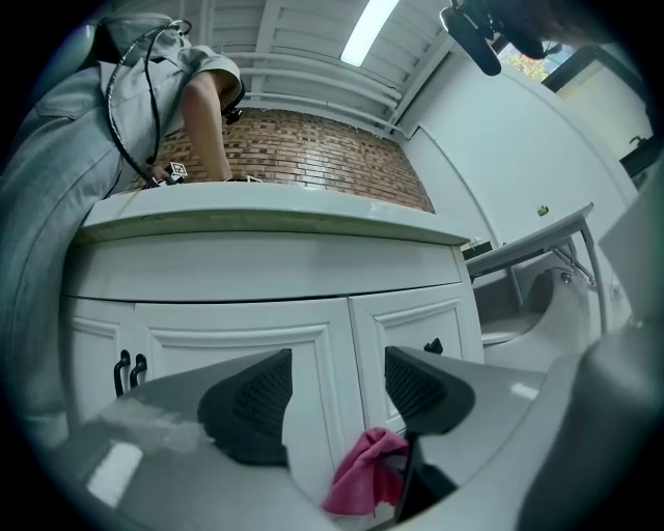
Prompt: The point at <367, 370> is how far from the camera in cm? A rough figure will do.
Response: 18

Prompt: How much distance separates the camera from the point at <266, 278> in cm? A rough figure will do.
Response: 18

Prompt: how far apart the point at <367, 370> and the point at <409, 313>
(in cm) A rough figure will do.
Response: 11

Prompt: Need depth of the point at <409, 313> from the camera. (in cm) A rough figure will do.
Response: 23

